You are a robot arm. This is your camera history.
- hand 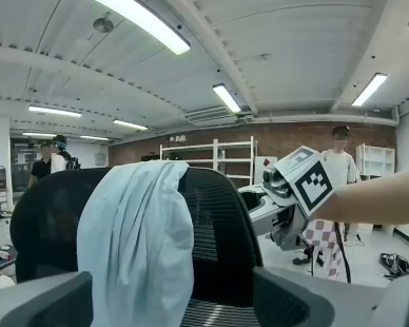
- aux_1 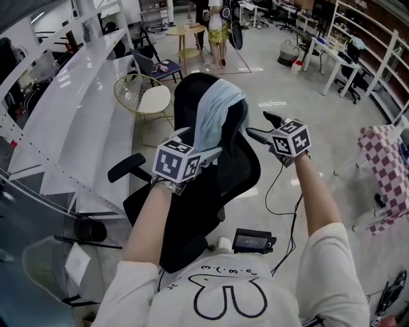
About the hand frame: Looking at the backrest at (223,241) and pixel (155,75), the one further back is pixel (155,75).
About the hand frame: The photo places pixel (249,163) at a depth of 4.35 m.
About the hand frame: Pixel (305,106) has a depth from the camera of 3.95 m.
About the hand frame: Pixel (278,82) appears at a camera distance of 3.06 m.
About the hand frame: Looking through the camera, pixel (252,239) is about 0.15 m away.
